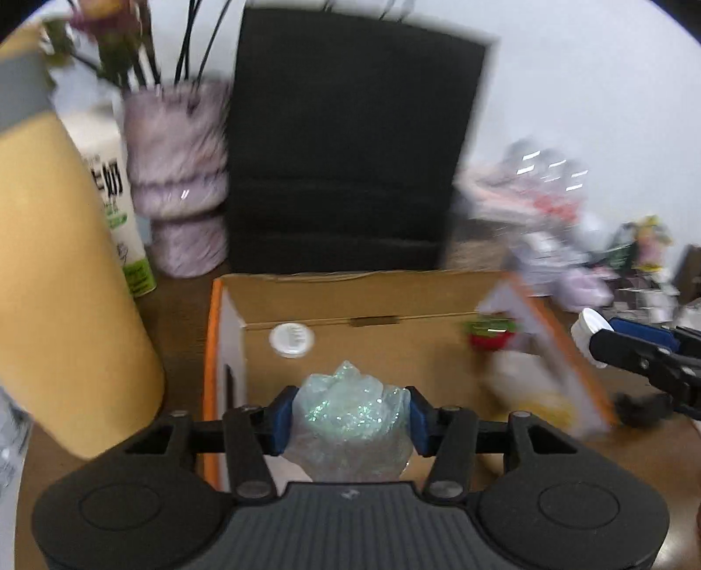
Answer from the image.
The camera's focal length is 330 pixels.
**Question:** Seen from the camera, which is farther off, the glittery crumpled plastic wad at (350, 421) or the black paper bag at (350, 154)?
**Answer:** The black paper bag

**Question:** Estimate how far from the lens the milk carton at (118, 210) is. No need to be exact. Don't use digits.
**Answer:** Ten inches

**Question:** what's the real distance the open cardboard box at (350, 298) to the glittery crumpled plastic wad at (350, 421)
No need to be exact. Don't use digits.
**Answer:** Eight inches

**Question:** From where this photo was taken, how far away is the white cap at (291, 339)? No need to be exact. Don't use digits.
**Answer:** Twelve inches

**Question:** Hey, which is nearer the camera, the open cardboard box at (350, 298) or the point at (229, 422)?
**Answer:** The point at (229, 422)

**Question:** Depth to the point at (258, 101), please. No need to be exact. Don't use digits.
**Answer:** Ten inches

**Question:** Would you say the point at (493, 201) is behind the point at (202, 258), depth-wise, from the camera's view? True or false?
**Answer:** False

